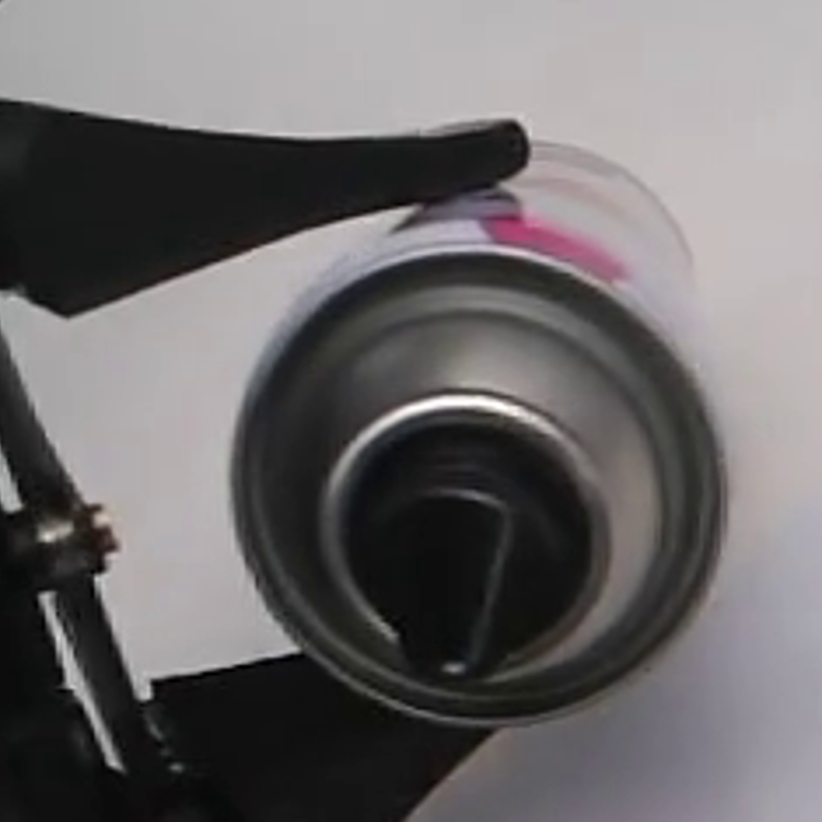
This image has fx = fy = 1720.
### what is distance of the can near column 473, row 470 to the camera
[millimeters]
186 mm

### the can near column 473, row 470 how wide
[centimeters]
6.0 cm

